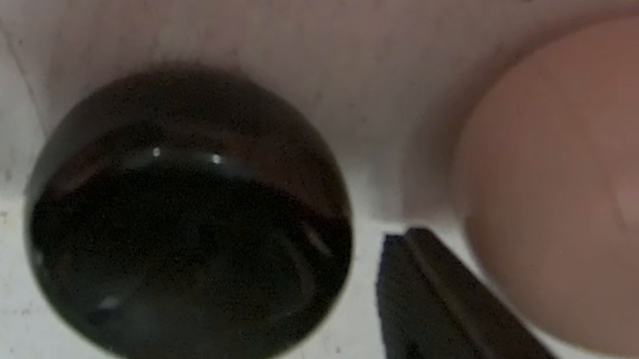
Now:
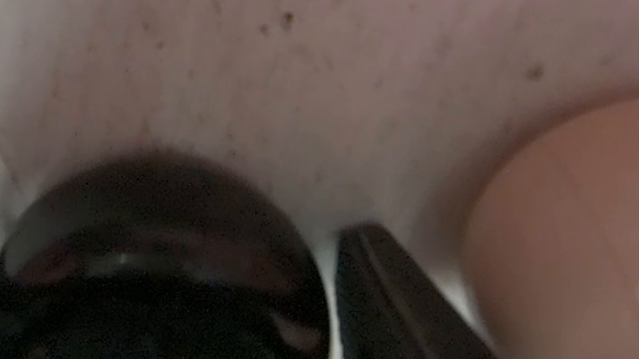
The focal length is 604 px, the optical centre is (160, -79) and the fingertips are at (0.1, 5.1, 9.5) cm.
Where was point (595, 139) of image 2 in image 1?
[584, 53]
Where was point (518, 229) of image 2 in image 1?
[508, 143]
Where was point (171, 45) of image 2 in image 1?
out of view
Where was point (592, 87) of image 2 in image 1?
[582, 8]
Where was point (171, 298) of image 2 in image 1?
[203, 192]
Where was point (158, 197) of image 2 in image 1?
[189, 97]
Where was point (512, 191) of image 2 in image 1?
[502, 106]
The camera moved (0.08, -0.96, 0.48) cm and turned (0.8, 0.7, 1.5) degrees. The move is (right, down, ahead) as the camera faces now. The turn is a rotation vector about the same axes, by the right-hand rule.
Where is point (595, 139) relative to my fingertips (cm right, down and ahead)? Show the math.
Same point in image 1: (584, 53)
Lens distortion: small
With the camera's turn undone = (584, 53) rotated by (-0.8, -0.7, -1.5) degrees = (578, 50)
Shift in y = 50 - 139 = -89 px
Pixels from centre = 50 - (-79) = 129 px
Depth = (focal length * move down - pixels from centre * move ahead) / shift = (604 * (-0.96) - 129 * 0.48) / (-89) = (-579.84 - 61.92) / (-89) = -641.76 / (-89) = 7.2 cm
Right of the camera ≈ 5.2 cm
Down from the camera ≈ 2.4 cm
From the fingertips = (right, down, depth) - fingertips = (5.2, 2.4, 7.2) - (0.1, 5.1, 9.5) = (5.1, -2.7, -2.3) cm
If I closed now, would that point be between the fingertips? no
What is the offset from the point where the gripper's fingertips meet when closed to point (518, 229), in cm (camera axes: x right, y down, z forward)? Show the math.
Same point in image 1: (508, 143)
Lens distortion: small
With the camera's turn undone = (508, 143) rotated by (-0.8, -0.7, -1.5) degrees = (506, 142)
Shift in y = 142 - 229 = -87 px
Pixels from centre = 142 - (-79) = 221 px
Depth = (focal length * move down - pixels from centre * move ahead) / shift = (604 * (-0.96) - 221 * 0.48) / (-87) = (-579.84 - 106.08) / (-87) = -685.92 / (-87) = 7.9 cm
Right of the camera ≈ 4.7 cm
Down from the camera ≈ 3.8 cm
From the fingertips = (right, down, depth) - fingertips = (4.7, 3.8, 7.9) - (0.1, 5.1, 9.5) = (4.6, -1.3, -1.6) cm
If I closed now, would that point be between the fingertips? no
